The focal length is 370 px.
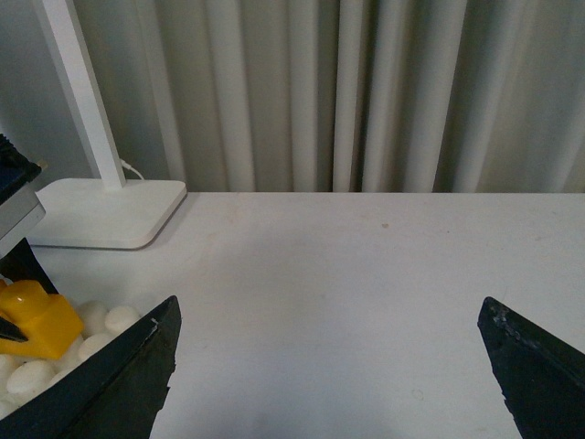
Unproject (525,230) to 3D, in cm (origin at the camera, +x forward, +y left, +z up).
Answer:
(43.7, -28.1, -0.9)

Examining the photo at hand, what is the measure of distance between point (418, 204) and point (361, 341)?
256 mm

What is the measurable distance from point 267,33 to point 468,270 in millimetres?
388

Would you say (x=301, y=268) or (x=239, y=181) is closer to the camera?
(x=301, y=268)

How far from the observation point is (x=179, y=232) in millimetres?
446

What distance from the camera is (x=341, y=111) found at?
50.8cm

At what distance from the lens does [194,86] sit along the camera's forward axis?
0.527m

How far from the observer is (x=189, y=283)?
0.365 meters

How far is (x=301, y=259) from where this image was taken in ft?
1.304

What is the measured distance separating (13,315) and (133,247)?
0.184 metres

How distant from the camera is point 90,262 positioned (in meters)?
0.397

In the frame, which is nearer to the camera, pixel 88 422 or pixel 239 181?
pixel 88 422

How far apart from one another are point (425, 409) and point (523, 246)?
0.256 metres

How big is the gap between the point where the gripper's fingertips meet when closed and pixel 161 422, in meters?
0.207

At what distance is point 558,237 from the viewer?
425 mm

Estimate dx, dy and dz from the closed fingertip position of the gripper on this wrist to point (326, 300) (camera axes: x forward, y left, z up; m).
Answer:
(0.243, -0.024, -0.050)

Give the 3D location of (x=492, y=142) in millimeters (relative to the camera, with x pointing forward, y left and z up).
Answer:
(531, -293, 120)

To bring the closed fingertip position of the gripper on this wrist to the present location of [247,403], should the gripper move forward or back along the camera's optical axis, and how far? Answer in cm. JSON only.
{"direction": "forward", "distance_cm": 15.6}

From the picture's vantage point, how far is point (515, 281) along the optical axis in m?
0.361

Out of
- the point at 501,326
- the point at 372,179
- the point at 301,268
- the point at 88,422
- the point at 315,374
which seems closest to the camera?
the point at 88,422

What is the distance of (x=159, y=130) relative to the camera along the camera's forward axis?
1.844ft

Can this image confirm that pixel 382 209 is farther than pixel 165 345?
Yes

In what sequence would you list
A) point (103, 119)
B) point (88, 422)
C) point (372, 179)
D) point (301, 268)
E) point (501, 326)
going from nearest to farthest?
point (88, 422) → point (501, 326) → point (301, 268) → point (103, 119) → point (372, 179)

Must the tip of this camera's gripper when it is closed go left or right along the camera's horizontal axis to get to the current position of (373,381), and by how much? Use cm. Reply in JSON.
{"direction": "right", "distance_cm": 5.2}

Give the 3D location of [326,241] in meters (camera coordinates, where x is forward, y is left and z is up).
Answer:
(0.424, -0.039, -0.021)

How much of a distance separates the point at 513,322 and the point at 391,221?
0.383 m

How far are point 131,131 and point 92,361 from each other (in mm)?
572
